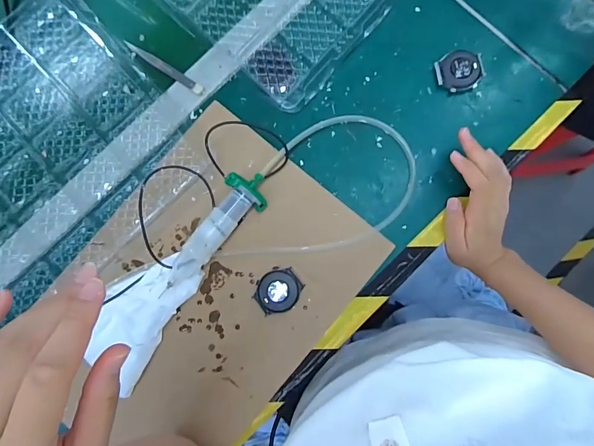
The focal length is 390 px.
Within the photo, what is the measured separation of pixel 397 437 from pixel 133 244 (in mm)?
323

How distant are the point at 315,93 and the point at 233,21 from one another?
12.2 cm

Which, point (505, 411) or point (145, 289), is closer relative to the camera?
point (505, 411)

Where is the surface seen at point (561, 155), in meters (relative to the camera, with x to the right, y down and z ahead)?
(0.752, -0.193, 1.108)

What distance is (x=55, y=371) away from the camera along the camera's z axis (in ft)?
0.529

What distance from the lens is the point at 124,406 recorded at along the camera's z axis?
400mm

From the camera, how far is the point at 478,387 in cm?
24.1

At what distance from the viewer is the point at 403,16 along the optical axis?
44.6cm

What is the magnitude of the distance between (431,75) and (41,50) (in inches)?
17.82

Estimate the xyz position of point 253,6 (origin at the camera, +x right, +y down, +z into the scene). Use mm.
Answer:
(-49, -244, 439)

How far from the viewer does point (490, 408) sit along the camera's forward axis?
229 mm

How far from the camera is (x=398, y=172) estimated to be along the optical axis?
42.9 centimetres

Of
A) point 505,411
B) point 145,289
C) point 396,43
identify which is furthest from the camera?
point 396,43

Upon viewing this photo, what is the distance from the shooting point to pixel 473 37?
1.450 feet

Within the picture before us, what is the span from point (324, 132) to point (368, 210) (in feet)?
0.330

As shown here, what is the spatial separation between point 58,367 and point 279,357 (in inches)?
10.72

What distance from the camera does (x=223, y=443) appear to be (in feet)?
1.333

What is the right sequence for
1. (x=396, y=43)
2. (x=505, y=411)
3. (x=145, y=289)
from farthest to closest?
1. (x=396, y=43)
2. (x=145, y=289)
3. (x=505, y=411)

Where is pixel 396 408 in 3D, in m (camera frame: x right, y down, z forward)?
(0.067, 0.125, 0.263)

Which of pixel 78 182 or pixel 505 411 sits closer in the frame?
pixel 505 411

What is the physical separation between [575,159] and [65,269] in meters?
1.271

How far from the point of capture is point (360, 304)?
414mm
